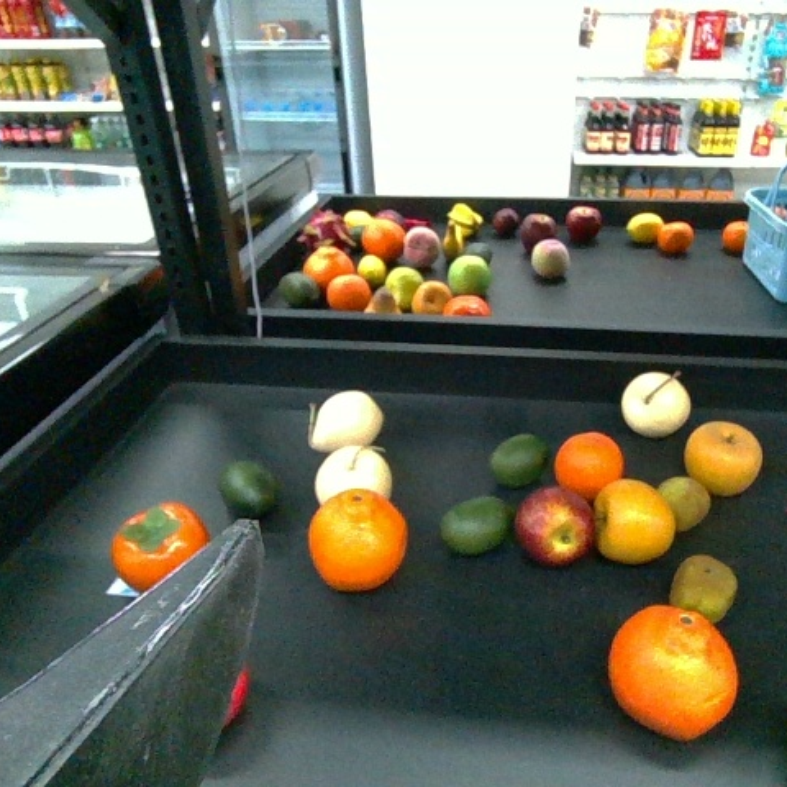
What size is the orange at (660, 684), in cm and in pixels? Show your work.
Real size ≈ 9.5 cm
Endpoints: (629, 716), (717, 627)
Size in pixels = √((717 - 629)² + (716 - 627)²) = 125 px
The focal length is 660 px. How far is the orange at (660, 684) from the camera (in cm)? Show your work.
Depth = focal length × real size / size in pixels = 660 × 9.5 / 125 = 50.2 cm
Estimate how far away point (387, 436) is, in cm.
85.7
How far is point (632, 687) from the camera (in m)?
0.49
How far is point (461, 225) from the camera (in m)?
1.58
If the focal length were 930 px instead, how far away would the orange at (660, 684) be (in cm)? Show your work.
Depth = focal length × real size / size in pixels = 930 × 9.5 / 125 = 70.7 cm
